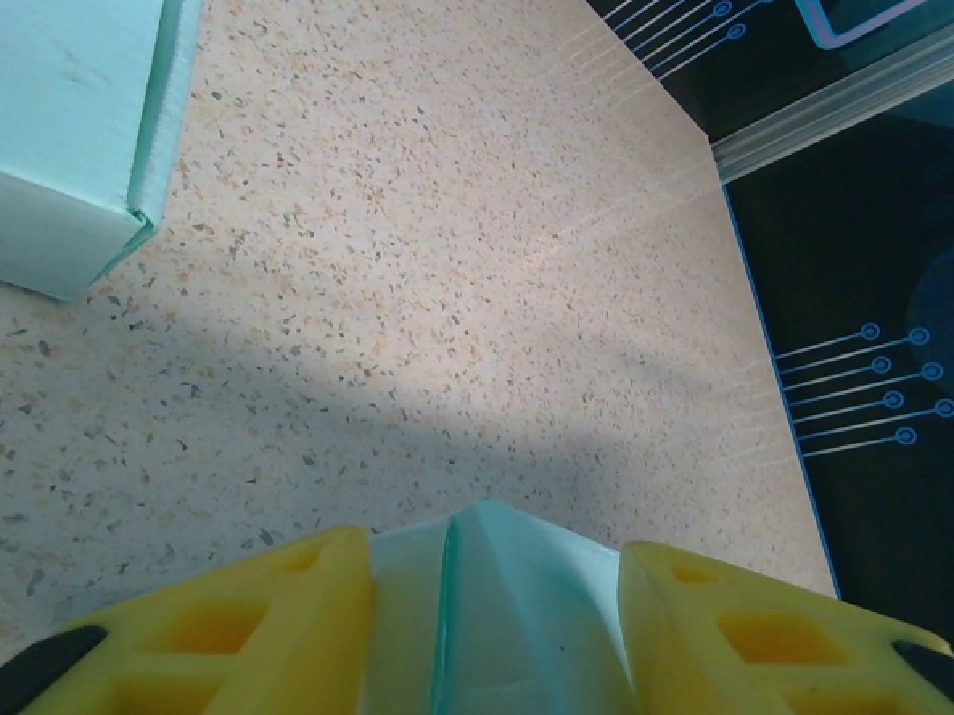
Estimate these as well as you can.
lateral/vertical alignment correction for the pale blue box at pixel (x=86, y=39)
I need it in mm. Roughly is fine. Digits only. Positive means left and down.
=> [+88, -70]
fingertips to the pale blue box at pixel (x=86, y=39), forward component along the gripper's pointing direction only? I need it in mm. Roughly is fine. Digits only.
=> 78
